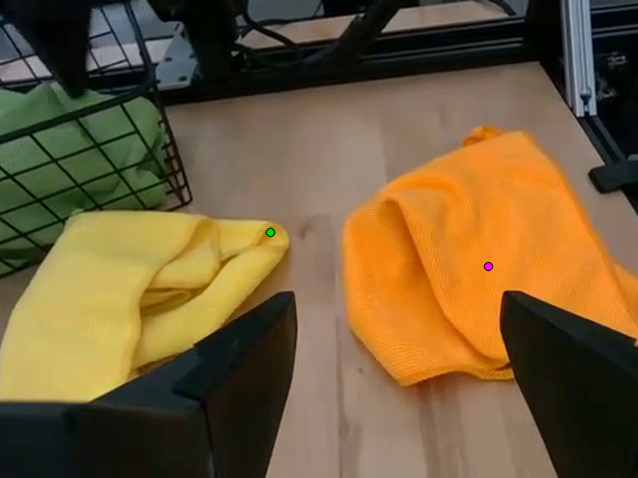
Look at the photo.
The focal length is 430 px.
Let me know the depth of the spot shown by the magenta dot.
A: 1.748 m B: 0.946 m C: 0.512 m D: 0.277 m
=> D
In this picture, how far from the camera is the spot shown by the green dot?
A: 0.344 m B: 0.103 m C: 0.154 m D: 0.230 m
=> A
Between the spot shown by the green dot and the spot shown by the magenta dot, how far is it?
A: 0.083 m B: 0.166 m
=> B
